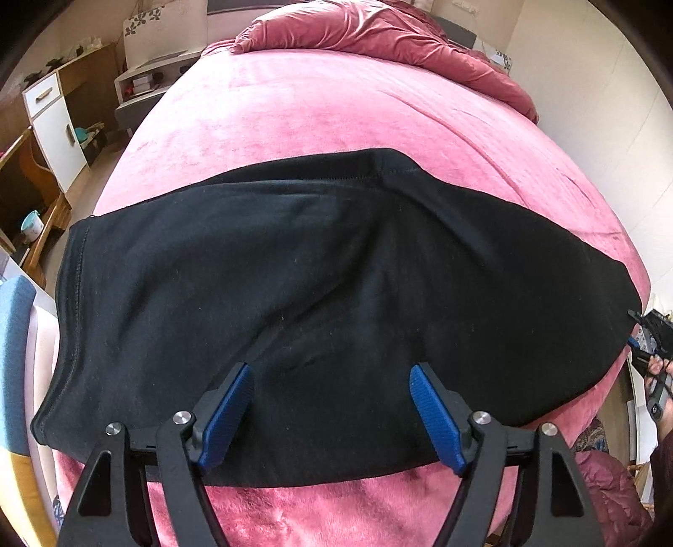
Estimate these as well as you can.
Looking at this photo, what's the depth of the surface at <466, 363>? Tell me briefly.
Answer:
Approximately 0.149 m.
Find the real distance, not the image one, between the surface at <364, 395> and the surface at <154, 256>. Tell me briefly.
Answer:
Best guess: 0.156 m.
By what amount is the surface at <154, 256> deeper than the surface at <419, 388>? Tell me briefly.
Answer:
About 0.034 m further away.
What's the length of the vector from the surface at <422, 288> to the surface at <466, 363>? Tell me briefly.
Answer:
Just about 0.060 m.
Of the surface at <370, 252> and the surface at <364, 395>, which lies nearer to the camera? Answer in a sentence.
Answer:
Pretty sure it's the surface at <364, 395>.
